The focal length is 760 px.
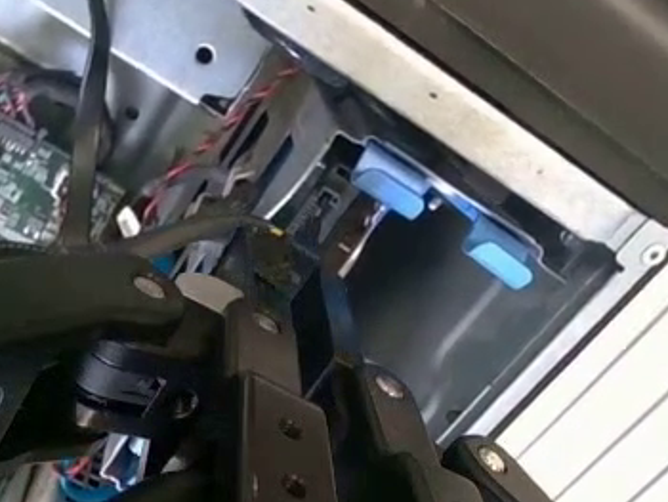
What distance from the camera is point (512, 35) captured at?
0.144 m

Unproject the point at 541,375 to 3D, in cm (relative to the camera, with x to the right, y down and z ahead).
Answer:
(4.8, 2.9, 18.1)

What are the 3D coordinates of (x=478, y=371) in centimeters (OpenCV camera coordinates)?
(3.8, 3.2, 20.1)

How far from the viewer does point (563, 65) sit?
14.8cm

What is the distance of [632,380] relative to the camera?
39.6cm

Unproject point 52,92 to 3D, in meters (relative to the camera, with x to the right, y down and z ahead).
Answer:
(-0.102, -0.058, 0.271)

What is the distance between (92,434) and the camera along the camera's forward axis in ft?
0.331

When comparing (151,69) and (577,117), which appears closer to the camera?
(577,117)

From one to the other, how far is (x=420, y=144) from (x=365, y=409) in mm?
74

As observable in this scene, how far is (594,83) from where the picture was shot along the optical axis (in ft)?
0.492

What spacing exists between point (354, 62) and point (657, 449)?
0.355 metres

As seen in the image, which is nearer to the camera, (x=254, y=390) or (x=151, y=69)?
(x=254, y=390)

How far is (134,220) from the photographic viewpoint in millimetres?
255

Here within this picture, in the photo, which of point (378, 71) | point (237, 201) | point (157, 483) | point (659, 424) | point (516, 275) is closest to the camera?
point (157, 483)

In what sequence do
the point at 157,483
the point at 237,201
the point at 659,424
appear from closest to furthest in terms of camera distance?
the point at 157,483
the point at 237,201
the point at 659,424

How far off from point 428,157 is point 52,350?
0.102 meters

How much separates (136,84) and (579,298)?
19.3cm

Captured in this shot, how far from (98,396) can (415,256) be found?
17.1 centimetres

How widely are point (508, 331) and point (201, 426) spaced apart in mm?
121

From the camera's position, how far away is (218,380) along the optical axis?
101 millimetres

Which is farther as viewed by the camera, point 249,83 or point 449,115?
point 249,83

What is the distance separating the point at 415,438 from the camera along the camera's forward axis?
113 mm

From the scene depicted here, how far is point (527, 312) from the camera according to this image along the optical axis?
197 mm
